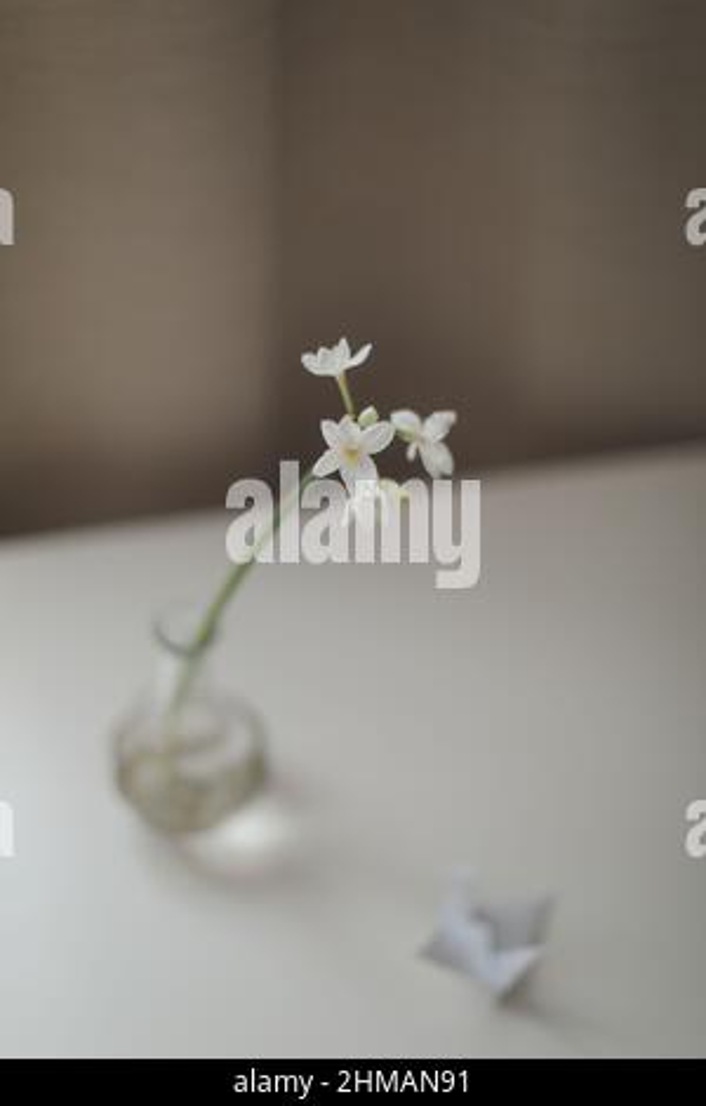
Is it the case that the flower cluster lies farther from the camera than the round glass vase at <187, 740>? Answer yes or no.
No
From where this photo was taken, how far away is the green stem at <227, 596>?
About 0.983 m
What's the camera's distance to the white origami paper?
About 0.996 m
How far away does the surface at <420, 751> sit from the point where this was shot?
About 1.122 m
